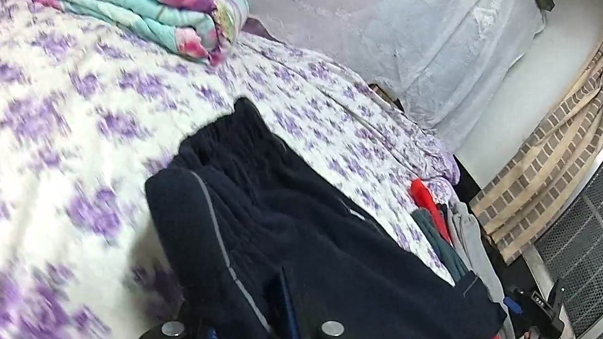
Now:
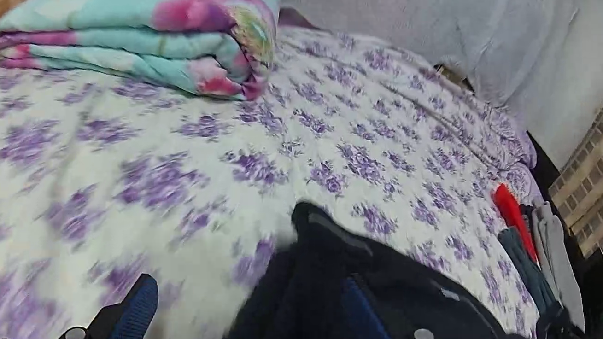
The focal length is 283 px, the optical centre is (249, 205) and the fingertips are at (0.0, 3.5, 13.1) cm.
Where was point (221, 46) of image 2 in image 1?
[202, 22]
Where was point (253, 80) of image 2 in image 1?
[218, 51]
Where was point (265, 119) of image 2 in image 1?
[221, 76]
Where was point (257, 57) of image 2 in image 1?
[225, 34]
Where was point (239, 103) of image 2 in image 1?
[204, 66]
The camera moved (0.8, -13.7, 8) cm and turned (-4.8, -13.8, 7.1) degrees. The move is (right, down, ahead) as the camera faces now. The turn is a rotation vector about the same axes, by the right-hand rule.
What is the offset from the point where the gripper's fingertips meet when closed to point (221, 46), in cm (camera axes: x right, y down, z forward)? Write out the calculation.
In image 1: (202, 22)
Lens distortion: too large to triangulate
Depth ≈ 28.4 cm
Right of the camera ≈ -3.1 cm
Down from the camera ≈ -18.0 cm
Offset = (right, down, depth) - fingertips = (-3.1, -18.0, 28.4) - (0.0, 3.5, 13.1) = (-3.1, -21.5, 15.3) cm
If I closed now, would that point be between the fingertips? no
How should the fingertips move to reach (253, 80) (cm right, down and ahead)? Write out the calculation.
In image 1: (218, 51)
Lens distortion: too large to triangulate
Depth ≈ 32.0 cm
Right of the camera ≈ 0.5 cm
Down from the camera ≈ -15.1 cm
Offset = (right, down, depth) - fingertips = (0.5, -15.1, 32.0) - (0.0, 3.5, 13.1) = (0.5, -18.6, 18.9) cm
If I closed now, would that point be between the fingertips? no
